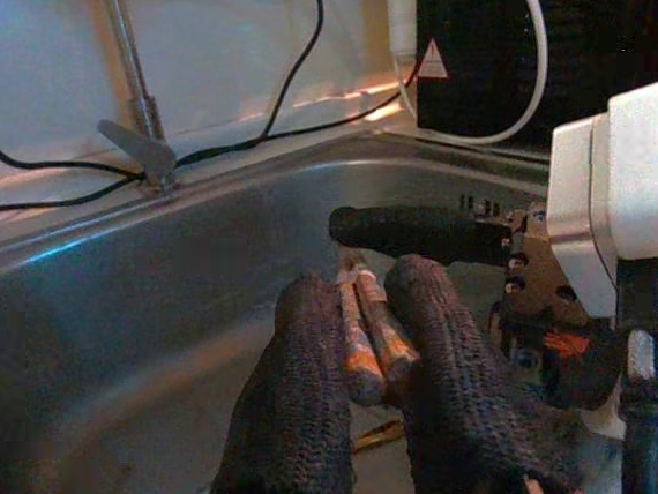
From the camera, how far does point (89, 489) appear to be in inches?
14.46

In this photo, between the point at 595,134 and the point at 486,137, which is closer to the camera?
the point at 595,134

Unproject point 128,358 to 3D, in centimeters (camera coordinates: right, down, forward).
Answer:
(-19.1, 10.7, 43.9)

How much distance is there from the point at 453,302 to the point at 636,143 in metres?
0.064

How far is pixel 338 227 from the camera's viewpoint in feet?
0.789

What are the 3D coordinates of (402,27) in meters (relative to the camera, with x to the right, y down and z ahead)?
(0.087, -0.261, 0.560)

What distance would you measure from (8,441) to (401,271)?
1.271ft

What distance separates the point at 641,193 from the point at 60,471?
1.427ft

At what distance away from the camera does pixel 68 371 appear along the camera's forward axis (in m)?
0.397

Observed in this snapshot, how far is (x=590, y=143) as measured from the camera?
118mm

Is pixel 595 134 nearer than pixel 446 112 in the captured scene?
Yes

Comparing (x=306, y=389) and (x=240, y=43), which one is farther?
(x=240, y=43)

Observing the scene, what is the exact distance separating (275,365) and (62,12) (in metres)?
0.475

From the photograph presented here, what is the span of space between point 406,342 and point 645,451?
46mm

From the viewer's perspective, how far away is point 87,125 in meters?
0.459

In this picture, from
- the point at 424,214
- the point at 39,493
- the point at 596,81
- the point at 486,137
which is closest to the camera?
the point at 424,214

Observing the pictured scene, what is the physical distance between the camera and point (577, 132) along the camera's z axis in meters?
0.123

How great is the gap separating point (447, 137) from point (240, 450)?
537 mm

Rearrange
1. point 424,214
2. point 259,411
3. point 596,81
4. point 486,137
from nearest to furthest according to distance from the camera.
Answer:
1. point 259,411
2. point 424,214
3. point 596,81
4. point 486,137

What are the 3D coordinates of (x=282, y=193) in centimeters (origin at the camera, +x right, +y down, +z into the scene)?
(-5.1, -5.7, 50.4)

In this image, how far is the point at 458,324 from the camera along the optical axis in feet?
0.244

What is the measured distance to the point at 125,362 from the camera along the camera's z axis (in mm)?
437

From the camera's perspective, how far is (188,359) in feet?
1.571
